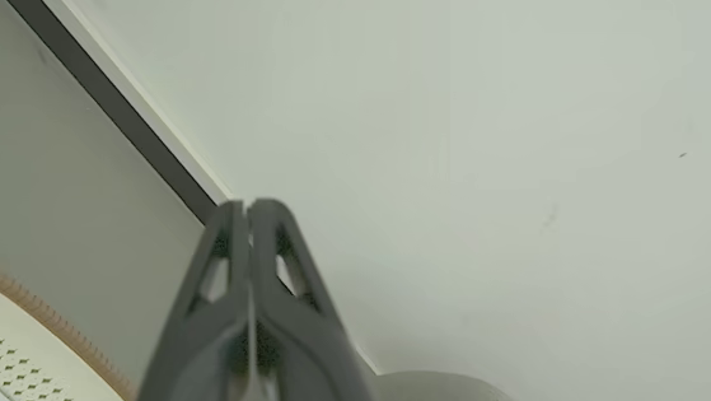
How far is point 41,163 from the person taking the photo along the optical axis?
2.142 ft

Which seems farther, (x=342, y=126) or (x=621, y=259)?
(x=621, y=259)

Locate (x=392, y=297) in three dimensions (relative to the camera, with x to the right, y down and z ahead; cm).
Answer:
(5.4, 14.7, 98.1)

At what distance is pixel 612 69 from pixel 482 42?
14.6cm

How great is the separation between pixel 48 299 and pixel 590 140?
651 mm

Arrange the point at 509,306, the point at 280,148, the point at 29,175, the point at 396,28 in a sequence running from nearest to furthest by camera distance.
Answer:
the point at 29,175
the point at 396,28
the point at 280,148
the point at 509,306

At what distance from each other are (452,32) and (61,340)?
0.525 m

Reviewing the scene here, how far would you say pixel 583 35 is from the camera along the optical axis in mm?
723

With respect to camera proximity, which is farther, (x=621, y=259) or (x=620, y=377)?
(x=620, y=377)

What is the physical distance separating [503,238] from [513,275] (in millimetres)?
71

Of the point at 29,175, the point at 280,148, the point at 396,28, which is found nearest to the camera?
the point at 29,175

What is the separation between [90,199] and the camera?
0.708 metres

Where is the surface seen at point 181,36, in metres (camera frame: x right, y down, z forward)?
(-0.209, -0.200, 0.723)

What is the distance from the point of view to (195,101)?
2.557 feet

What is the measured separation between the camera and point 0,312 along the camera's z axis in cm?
40.5

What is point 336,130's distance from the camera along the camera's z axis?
80.3 centimetres

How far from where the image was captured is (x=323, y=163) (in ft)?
2.742

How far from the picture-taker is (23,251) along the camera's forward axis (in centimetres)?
59.2

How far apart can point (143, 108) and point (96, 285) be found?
242mm

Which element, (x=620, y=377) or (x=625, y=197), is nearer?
(x=625, y=197)

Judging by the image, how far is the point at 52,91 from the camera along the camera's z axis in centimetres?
71.3

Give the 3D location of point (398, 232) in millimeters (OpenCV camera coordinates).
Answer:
(59, 44, 903)

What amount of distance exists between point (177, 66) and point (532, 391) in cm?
77.9
